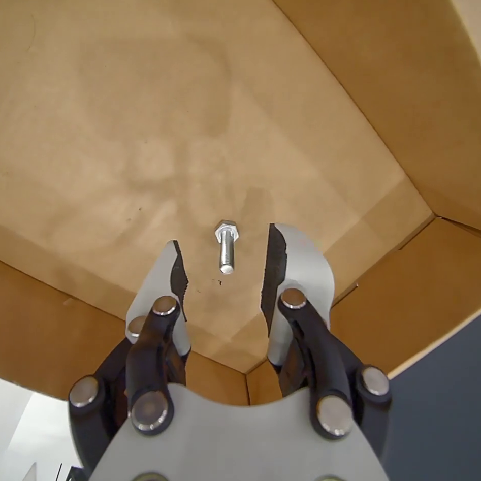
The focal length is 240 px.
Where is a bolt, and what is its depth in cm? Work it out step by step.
Position in the image: (226, 246)
Edges: (225, 220), (231, 273)
Size in pixels = √((231 − 225)² + (273 − 220)²) = 53 px
Physical size ≈ 3.2 cm
Distance from the camera = focal length × physical size ÷ size in pixels = 240 × 3.2 ÷ 53 = 14.5 cm
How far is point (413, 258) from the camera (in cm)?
15.8
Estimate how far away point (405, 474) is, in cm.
42.7
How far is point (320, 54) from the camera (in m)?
0.11
